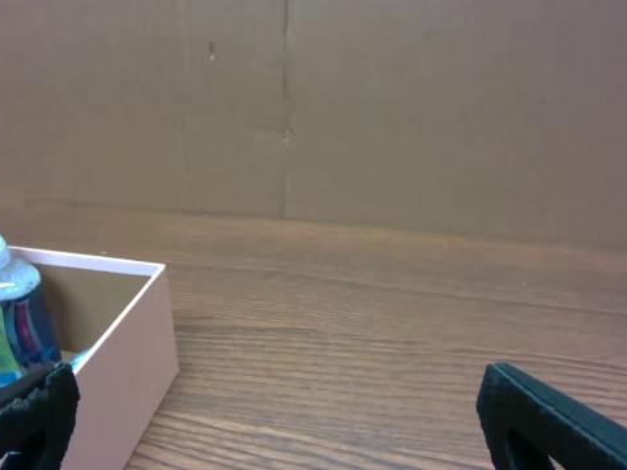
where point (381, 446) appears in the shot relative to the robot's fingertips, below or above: below
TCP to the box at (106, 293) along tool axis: 213 mm
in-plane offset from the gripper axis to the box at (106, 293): left by 133 mm and down by 112 mm
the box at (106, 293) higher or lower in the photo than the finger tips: higher
